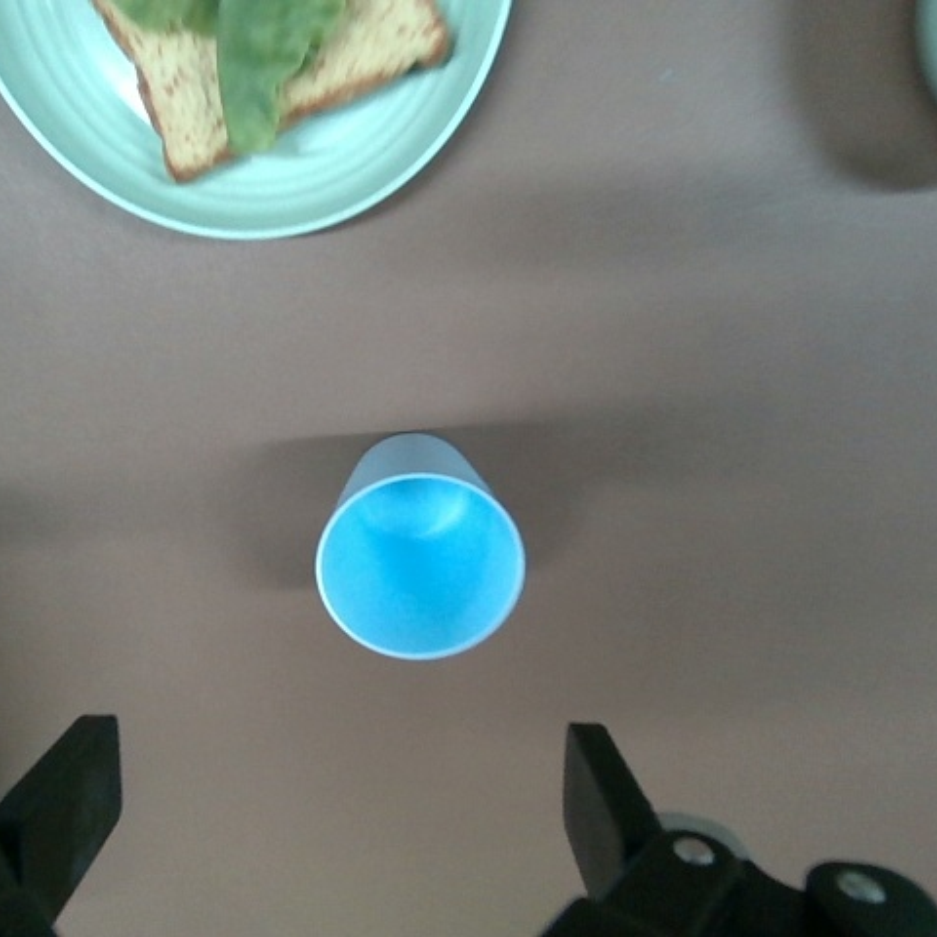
[request] What's the planar correction from the current tool axis to the plate located at (47, 53)? [mm]
[reply] 117 to the left and 209 up
[request] Sideways distance, fingertips to the paler blue cup located at (420, 551)? [mm]
[reply] 24 to the right
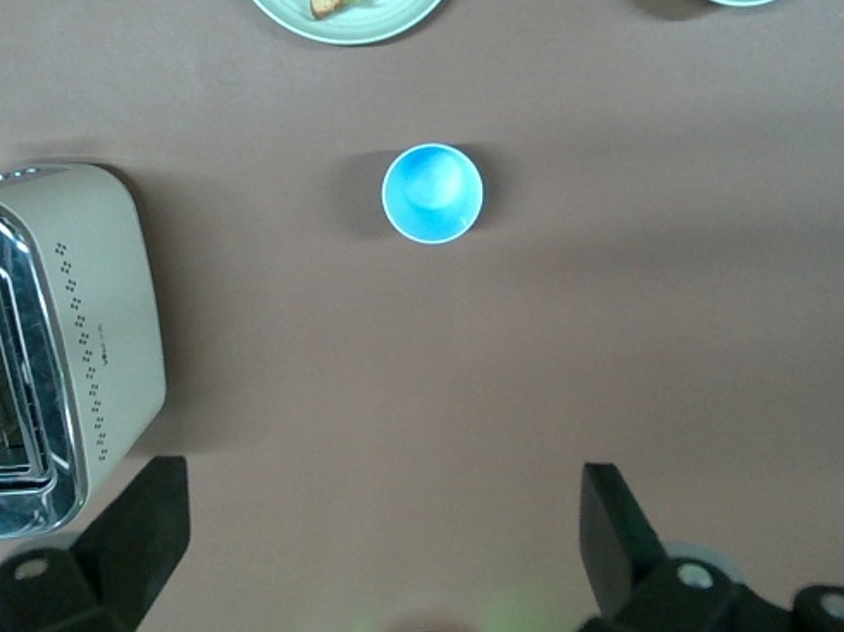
[request] What's the planar correction from the current tool axis to the sky-blue cup located at (431, 186)? [mm]
[reply] 13 to the right and 77 up
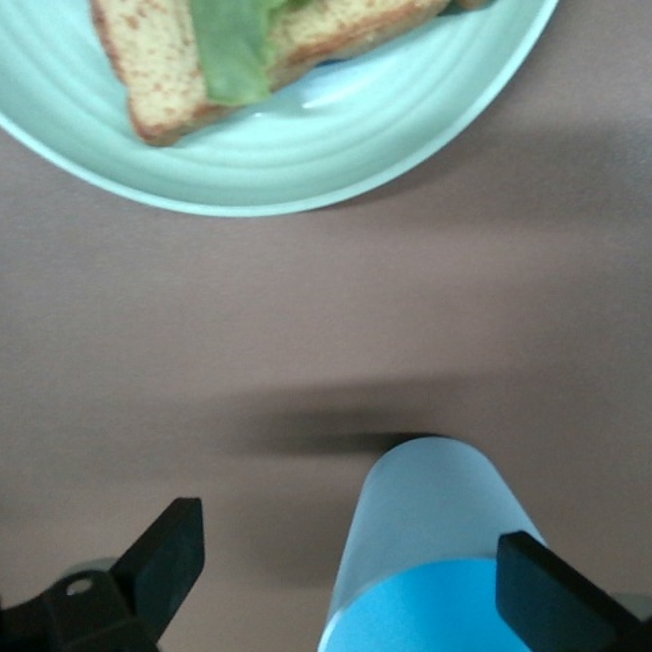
[request] What's the planar correction from the current tool axis to the plate located at (337, 135)? [mm]
[reply] 7 to the left and 125 up
